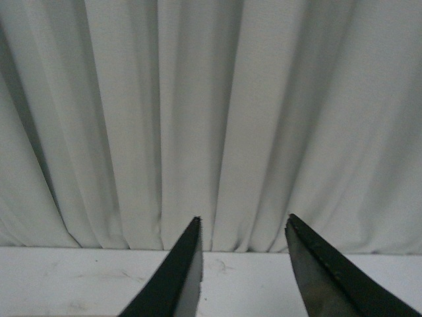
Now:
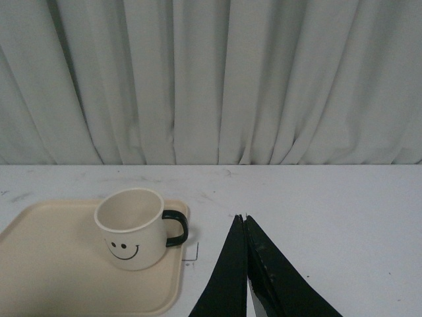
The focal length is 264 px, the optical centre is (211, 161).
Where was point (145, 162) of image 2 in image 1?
[128, 248]
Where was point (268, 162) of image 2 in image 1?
[268, 251]
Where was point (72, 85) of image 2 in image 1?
[41, 175]
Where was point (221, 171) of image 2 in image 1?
[214, 263]
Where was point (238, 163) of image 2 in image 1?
[234, 250]
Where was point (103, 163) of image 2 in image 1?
[79, 246]
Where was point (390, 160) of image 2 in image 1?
[405, 251]
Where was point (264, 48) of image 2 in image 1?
[270, 150]
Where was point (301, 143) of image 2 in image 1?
hidden
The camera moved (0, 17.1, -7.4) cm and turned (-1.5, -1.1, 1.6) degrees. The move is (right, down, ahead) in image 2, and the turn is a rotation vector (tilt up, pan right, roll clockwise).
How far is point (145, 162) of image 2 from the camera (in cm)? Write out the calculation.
In image 1: (128, 248)
Lens distortion: small
With the camera's turn undone = (128, 248) rotated by (1.5, 1.1, -1.6) degrees = (137, 242)
Shift in y = 242 - 162 = 80 px
Pixels from centre = 242 - 161 = 81 px
Depth = (focal length × move down - pixels from centre × move ahead) / shift = (264 × 17.1 - 81 × (-7.4)) / 80 = (4514.4 - (-599.4)) / 80 = 5113.8 / 80 = 63.9 cm
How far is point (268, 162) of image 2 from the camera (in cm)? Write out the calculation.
In image 1: (268, 251)
Lens distortion: small
With the camera's turn undone = (268, 251) rotated by (1.5, 1.1, -1.6) degrees = (275, 242)
Shift in y = 242 - 162 = 80 px
Pixels from centre = 242 - 161 = 81 px
Depth = (focal length × move down - pixels from centre × move ahead) / shift = (264 × 17.1 - 81 × (-7.4)) / 80 = (4514.4 - (-599.4)) / 80 = 5113.8 / 80 = 63.9 cm
